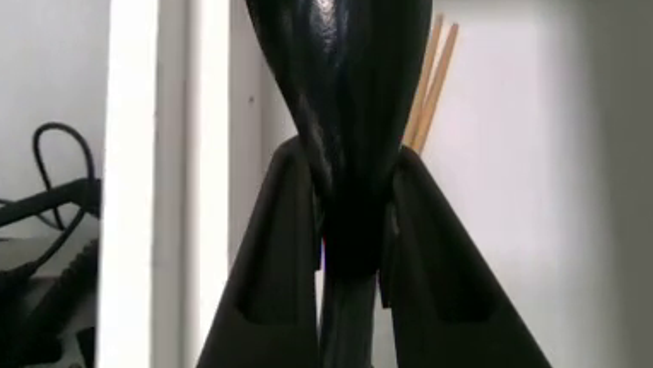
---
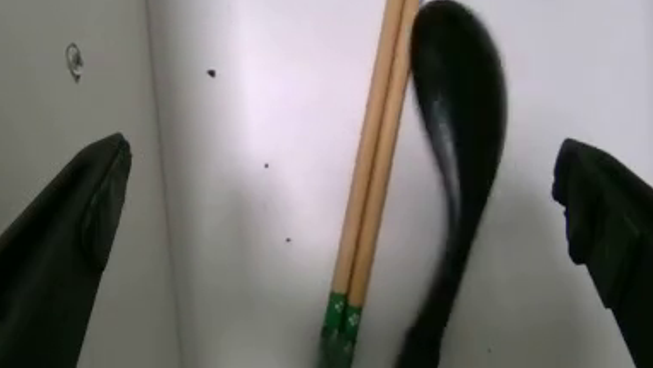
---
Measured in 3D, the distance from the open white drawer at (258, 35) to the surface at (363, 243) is 84 mm.
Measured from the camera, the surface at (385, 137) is 194 mm away.
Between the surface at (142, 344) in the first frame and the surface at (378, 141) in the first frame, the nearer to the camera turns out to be the surface at (378, 141) in the first frame.
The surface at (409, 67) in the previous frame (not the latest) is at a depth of 98 mm.
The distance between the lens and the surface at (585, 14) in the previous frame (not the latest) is 326 mm.
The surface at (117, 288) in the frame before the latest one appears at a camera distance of 158 mm.
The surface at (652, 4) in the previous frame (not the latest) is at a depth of 321 mm.
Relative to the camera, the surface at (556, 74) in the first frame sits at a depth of 325 mm.
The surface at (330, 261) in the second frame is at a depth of 202 mm.
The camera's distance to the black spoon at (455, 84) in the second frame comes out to 188 mm.
